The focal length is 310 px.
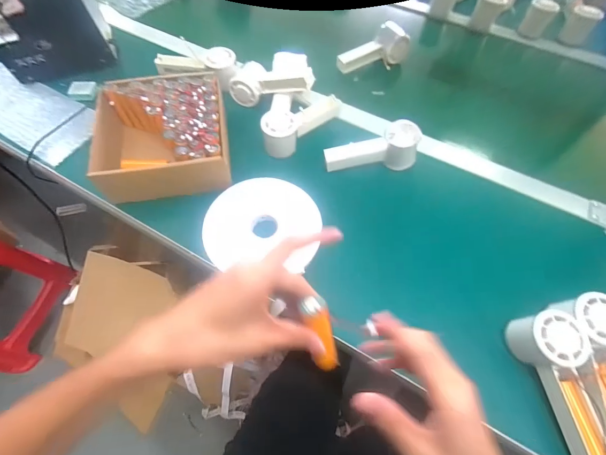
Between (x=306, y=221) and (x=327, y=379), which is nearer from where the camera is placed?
(x=306, y=221)

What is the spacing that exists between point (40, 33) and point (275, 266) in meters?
0.65

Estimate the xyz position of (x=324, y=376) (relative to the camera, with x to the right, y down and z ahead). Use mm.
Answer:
(42, 290, 598)

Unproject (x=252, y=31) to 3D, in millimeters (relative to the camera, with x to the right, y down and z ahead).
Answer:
(-242, -944, 1471)

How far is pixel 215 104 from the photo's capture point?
0.48 metres

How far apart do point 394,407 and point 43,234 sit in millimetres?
1510

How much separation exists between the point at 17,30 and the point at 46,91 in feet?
0.32

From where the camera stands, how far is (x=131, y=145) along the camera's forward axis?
0.57 m

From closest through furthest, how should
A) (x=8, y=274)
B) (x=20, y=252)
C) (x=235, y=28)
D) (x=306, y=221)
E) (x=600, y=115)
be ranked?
(x=306, y=221), (x=600, y=115), (x=20, y=252), (x=8, y=274), (x=235, y=28)

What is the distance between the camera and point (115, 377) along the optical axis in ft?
0.66

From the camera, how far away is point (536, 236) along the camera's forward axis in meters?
0.50

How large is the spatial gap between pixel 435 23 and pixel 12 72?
910 millimetres

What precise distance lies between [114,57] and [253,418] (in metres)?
0.75

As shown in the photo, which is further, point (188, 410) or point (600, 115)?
point (188, 410)

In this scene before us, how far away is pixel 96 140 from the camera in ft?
1.48

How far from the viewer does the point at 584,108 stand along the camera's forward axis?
755 mm

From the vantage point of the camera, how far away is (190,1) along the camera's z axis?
4.764ft

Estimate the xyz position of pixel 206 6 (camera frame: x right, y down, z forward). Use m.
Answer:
(-0.457, -1.051, 1.450)

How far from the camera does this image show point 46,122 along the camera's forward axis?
541 millimetres

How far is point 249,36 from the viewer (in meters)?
1.49

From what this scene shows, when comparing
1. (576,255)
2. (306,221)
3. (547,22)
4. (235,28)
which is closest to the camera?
(306,221)

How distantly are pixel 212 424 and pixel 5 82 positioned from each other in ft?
3.29

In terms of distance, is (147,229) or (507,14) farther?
(507,14)
